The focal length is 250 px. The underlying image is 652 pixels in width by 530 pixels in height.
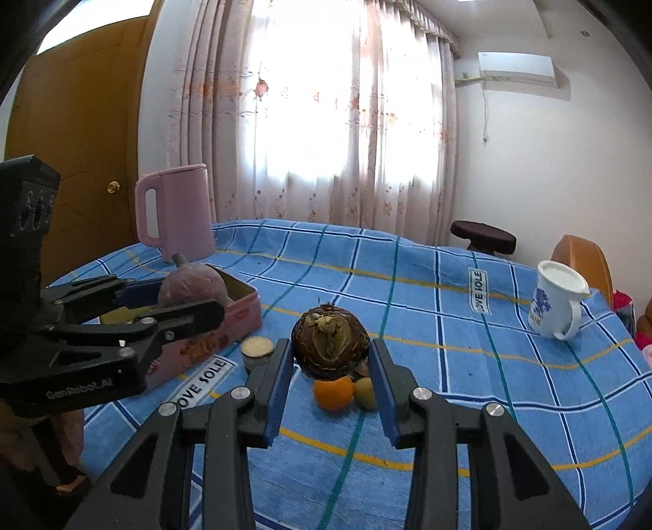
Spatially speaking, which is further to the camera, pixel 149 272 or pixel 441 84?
pixel 441 84

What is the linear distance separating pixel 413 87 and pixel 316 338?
7.159 feet

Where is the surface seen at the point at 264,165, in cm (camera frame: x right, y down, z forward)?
(-31.5, -55.9, 109.9)

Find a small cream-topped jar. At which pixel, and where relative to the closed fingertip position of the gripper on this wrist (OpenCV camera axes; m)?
(256,352), offset (-0.069, 0.031, 0.094)

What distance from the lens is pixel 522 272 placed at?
1.194ft

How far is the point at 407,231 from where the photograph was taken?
81.75 inches

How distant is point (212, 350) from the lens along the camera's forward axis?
24.9cm

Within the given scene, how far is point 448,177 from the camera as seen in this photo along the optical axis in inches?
80.59

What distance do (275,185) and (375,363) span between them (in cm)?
125.6

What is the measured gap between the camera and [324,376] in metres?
0.115

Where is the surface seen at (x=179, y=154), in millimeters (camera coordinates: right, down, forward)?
(-633, -537, 825)

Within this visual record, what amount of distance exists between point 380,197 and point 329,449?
1701 millimetres

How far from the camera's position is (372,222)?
166.1 cm

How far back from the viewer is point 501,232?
5.760 ft

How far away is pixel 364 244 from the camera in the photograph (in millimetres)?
469

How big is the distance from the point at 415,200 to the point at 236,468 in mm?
2182

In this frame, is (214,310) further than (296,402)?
No

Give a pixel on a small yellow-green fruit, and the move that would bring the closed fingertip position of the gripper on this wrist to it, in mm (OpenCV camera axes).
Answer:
(366, 391), offset (30, 57, 65)

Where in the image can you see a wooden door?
(81, 134)

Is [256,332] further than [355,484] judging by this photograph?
Yes
